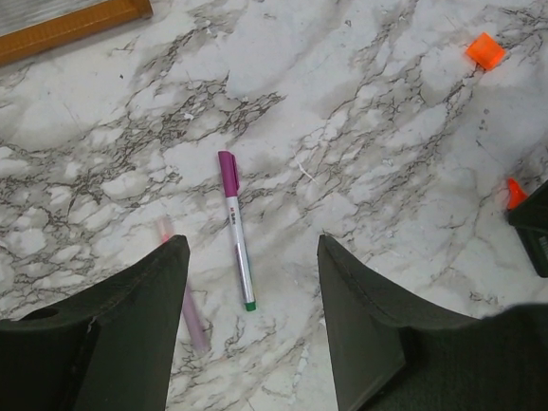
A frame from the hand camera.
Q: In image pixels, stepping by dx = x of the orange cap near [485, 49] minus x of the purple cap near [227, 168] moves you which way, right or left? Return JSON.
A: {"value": "right"}
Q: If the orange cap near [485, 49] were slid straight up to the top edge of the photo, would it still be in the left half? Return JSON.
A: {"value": "no"}
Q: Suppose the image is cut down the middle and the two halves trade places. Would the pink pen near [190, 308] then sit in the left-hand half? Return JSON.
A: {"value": "no"}
